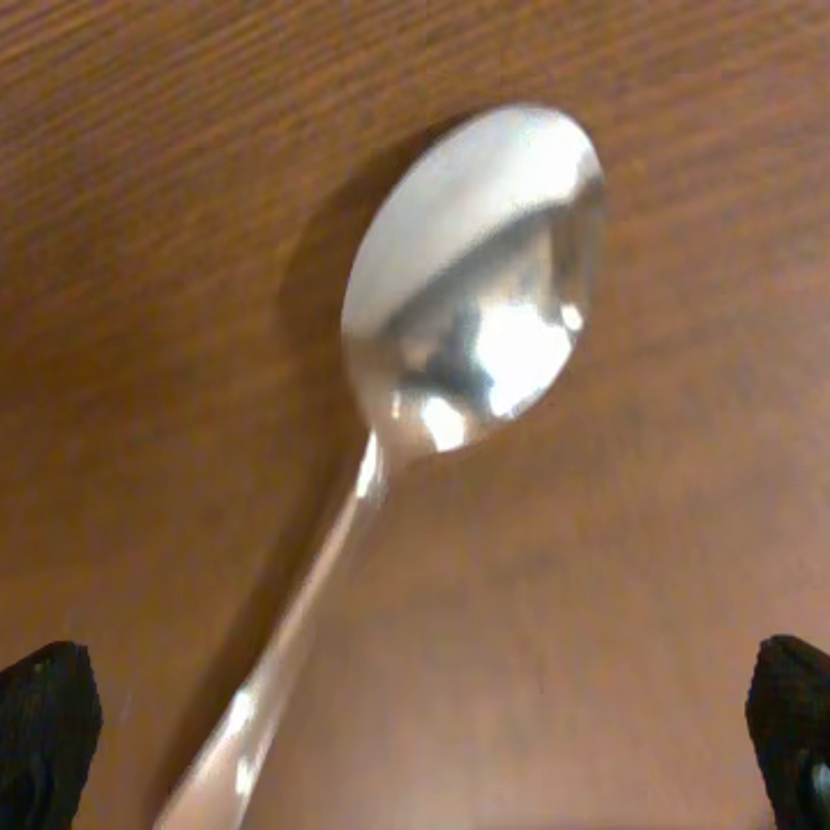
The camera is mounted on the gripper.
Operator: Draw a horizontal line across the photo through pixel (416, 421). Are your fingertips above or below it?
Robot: In the photo, the fingertips are below pixel (416, 421).
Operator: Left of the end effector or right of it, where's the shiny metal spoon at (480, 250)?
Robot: Right, I think.
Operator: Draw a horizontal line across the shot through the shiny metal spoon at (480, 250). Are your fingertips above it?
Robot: No.
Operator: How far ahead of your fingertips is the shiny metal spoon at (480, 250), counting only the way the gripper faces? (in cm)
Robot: About 6.7 cm, forward only.
